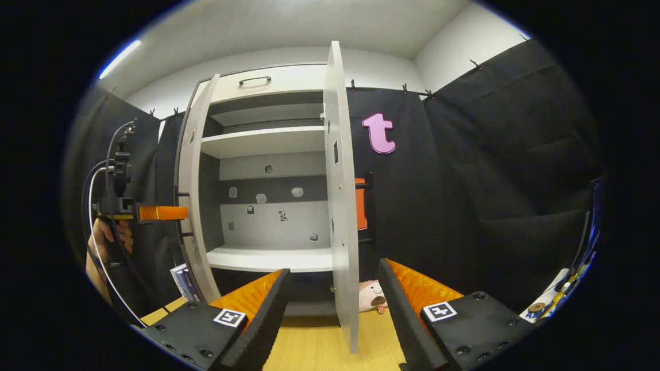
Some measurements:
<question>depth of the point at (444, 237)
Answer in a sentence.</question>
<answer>The scene depth at the point at (444, 237) is 54.6 centimetres.</answer>
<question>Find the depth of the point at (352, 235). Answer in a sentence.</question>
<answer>The distance from the camera to the point at (352, 235) is 13.8 centimetres.</answer>
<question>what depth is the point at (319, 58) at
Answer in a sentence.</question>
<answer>The camera sees the point at (319, 58) at a depth of 77.2 centimetres.</answer>
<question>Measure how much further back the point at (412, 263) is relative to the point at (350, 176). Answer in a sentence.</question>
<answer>The point at (412, 263) is farther from the camera than the point at (350, 176) by 38.8 centimetres.</answer>
